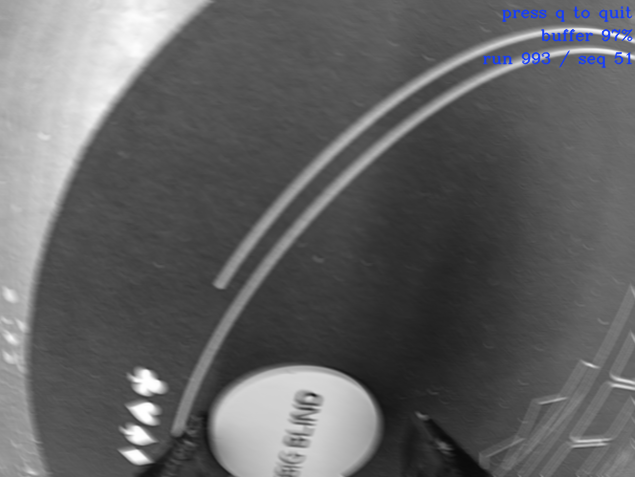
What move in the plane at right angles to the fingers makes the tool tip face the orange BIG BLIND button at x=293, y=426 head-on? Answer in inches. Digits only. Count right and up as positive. [-0.2, 0.3]
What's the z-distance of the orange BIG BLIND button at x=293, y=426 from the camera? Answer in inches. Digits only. 3.5
